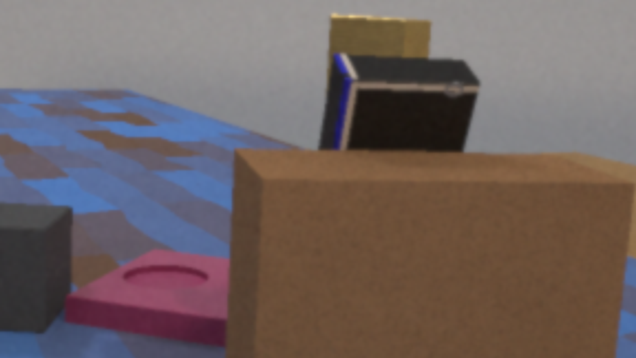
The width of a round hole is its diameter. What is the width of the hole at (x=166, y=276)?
0.036 meters
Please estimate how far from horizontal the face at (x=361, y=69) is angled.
23°
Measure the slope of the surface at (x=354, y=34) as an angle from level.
90°
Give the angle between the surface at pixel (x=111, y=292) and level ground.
1°
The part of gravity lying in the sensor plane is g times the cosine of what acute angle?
10°
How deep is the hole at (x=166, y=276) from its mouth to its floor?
0.003 meters
